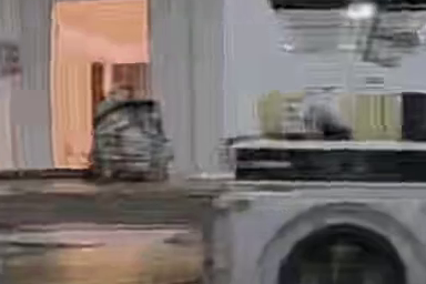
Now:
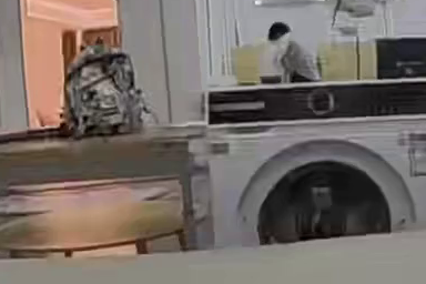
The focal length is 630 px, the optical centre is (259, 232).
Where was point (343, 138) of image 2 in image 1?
[366, 202]
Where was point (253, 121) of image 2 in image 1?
[278, 180]
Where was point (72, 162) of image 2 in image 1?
[95, 205]
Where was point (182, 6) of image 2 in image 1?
[212, 47]
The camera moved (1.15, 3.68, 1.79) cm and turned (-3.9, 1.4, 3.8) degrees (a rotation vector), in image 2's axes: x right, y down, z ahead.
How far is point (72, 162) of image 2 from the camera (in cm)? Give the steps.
Match in image 1: (95, 205)
Lens distortion: too large to triangulate
Estimated depth ≈ 175.5 cm
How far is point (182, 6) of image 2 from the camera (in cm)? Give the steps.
Match in image 1: (212, 47)
Lens distortion: too large to triangulate
Estimated depth ≈ 629.6 cm
